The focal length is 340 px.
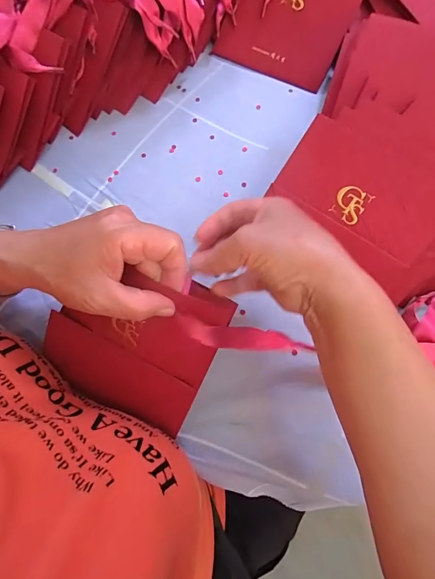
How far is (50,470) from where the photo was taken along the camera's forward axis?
0.206 m

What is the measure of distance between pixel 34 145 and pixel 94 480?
0.339m

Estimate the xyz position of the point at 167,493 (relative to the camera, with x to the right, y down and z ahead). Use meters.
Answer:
(-0.032, 0.127, 0.223)

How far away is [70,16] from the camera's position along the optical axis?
1.020 ft

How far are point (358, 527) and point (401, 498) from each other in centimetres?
48.6

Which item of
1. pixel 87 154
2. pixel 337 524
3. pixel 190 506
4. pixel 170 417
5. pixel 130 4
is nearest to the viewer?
pixel 190 506

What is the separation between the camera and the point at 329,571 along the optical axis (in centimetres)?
52.8

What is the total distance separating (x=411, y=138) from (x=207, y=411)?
29.9 cm

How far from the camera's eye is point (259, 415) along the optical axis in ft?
1.004

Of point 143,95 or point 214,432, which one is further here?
point 143,95

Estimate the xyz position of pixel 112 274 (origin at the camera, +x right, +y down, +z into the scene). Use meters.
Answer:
(-0.069, -0.010, 0.219)

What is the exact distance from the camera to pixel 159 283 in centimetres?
24.4

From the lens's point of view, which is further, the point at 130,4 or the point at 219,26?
the point at 219,26

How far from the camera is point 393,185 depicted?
0.301 metres

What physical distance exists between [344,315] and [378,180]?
0.539 feet

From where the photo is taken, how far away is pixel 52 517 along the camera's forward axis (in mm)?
183

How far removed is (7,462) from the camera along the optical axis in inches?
7.71

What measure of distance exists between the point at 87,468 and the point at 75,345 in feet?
0.345

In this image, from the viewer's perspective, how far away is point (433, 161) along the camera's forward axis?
0.301m

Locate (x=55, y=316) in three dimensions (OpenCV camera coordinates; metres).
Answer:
(-0.137, 0.022, 0.285)

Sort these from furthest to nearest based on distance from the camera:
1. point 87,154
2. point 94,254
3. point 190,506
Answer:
point 87,154
point 190,506
point 94,254

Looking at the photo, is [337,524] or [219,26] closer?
[219,26]

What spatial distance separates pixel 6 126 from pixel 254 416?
1.248 ft
